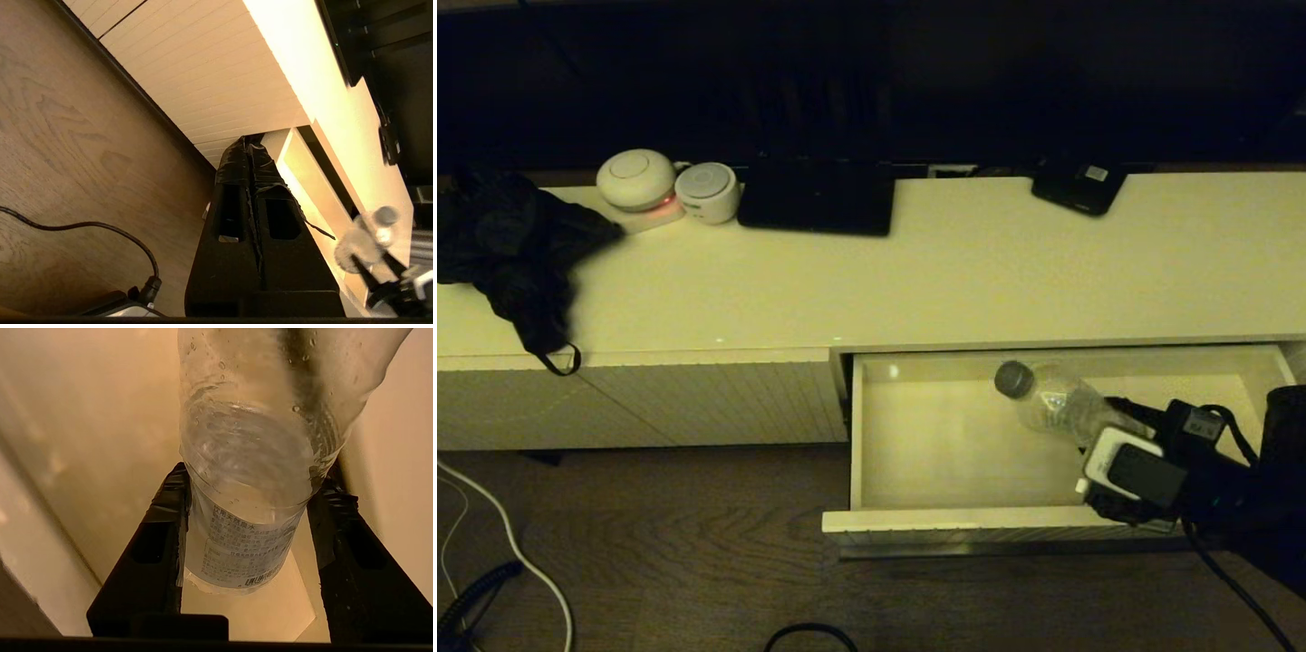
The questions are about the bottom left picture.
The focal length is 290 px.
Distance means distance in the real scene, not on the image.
Work out how far the point at x=86, y=502 is from the point at x=114, y=513.

2.3cm

Looking at this photo, what's the depth of the point at x=122, y=519?

24.8cm

Can you measure the point at x=122, y=519 to the point at x=379, y=400?

21.8cm

Find the distance between the point at x=114, y=513 and the camera.

24.3cm

For the point at x=117, y=425 and the point at x=379, y=400, how much farther from the camera is the first?

3.3cm

